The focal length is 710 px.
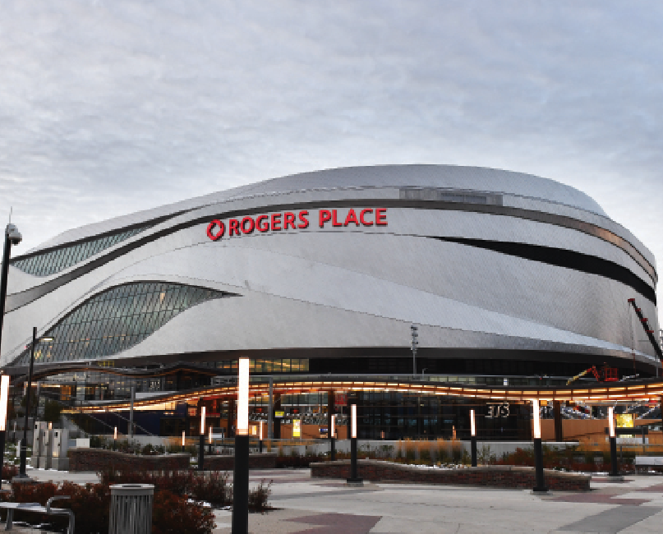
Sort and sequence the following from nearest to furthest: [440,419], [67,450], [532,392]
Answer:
1. [67,450]
2. [532,392]
3. [440,419]

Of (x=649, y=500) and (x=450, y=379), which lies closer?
(x=649, y=500)

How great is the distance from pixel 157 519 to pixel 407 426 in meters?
58.2

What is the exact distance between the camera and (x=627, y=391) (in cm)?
4672

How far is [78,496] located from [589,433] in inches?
2278

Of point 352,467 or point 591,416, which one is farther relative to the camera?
point 591,416

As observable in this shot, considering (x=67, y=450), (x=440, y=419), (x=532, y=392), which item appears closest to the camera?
(x=67, y=450)

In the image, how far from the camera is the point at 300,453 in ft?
158

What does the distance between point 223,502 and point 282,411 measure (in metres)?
56.6

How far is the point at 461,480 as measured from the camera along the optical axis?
95.3 feet

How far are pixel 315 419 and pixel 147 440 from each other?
19436 mm

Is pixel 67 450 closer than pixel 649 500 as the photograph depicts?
No

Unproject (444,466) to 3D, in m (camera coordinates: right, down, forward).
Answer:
(5.76, 10.14, 35.94)

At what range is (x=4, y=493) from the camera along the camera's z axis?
16535 millimetres

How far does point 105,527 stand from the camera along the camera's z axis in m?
13.6

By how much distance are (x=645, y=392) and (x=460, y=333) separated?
33.7 m

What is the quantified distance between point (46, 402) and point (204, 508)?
6608 centimetres

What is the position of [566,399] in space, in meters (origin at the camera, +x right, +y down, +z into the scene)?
(15.86, 8.97, 47.89)

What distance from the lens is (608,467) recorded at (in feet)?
115

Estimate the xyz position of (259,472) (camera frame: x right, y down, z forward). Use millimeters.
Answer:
(-3867, 11022, 37750)

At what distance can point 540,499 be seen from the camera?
2242cm

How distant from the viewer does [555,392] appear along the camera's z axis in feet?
157

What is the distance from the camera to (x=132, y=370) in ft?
252
